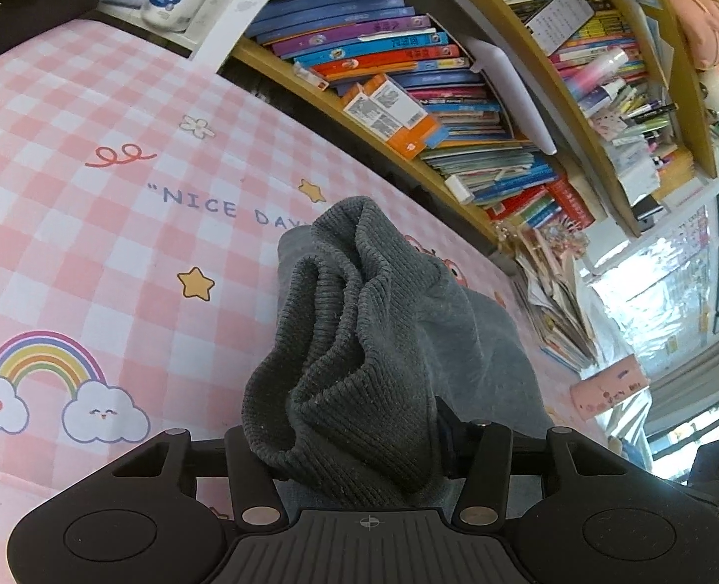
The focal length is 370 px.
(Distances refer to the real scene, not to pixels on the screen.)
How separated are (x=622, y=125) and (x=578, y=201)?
0.273 meters

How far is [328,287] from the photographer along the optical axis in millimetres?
107

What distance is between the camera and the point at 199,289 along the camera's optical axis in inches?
8.62

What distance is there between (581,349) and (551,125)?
502 mm

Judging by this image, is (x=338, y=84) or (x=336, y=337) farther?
(x=338, y=84)

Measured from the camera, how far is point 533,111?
1.535 ft

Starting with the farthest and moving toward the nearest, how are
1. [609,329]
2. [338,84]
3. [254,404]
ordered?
[609,329] > [338,84] > [254,404]

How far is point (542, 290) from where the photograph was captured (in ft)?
2.161

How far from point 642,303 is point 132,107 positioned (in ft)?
6.996

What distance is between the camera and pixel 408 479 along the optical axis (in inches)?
3.65

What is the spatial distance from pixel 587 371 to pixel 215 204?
879mm

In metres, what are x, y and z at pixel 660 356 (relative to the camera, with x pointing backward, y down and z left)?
(-2.260, 0.476, -2.455)

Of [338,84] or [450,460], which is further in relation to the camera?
[338,84]

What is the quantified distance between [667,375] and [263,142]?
399.9 cm

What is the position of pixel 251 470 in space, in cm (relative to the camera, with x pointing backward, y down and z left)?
(-7.5, 4.0, 2.5)

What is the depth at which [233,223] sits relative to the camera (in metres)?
0.273

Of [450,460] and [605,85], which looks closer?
[450,460]

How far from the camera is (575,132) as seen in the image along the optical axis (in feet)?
1.963

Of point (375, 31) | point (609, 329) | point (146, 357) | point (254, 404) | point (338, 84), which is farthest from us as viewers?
point (609, 329)

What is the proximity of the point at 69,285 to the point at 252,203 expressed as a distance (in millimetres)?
177

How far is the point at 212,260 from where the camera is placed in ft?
0.785

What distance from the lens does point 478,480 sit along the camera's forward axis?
6.8cm

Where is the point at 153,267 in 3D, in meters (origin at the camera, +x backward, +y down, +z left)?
(-0.202, -0.017, 0.126)
